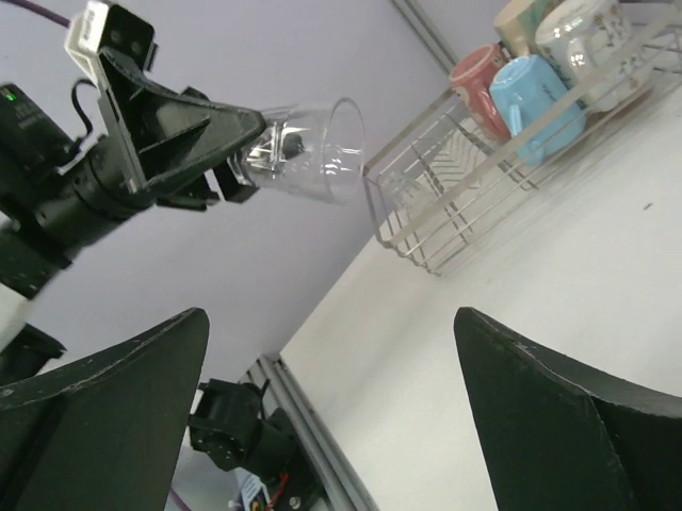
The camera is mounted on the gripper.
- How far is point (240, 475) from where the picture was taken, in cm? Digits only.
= 62.8
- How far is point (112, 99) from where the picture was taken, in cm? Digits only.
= 25.9
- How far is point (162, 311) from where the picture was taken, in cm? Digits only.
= 76.9
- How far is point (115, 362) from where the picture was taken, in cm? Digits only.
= 9.2
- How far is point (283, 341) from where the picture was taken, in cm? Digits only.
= 86.4
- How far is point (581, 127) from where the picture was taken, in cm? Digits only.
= 50.9
